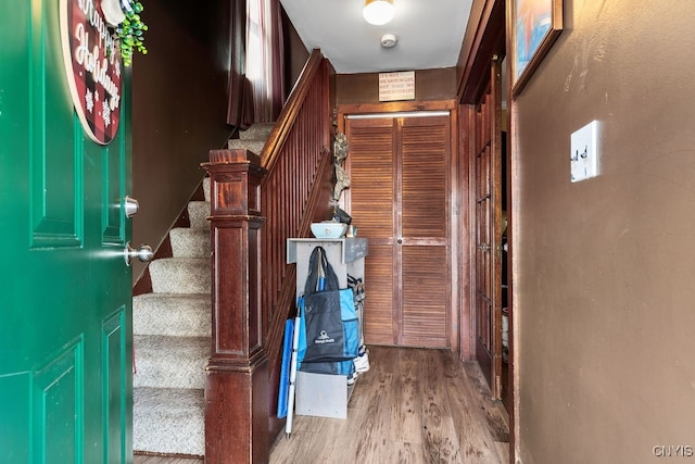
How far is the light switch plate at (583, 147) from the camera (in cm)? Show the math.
Opposite edges: (584, 125), (584, 180)
True size ≈ 12.5 cm
Size in the image = 180 - 125 = 55 px
Focal length ≈ 380 px
Depth = focal length · true size / size in the image = 380 · 12.5 / 55 = 86.4 cm
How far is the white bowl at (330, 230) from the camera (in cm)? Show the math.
Opposite edges: (310, 229), (346, 229)
True size ≈ 23.1 cm
Size in the image = 346 - 310 = 36 px
Depth = focal length · true size / size in the image = 380 · 23.1 / 36 = 243.8 cm
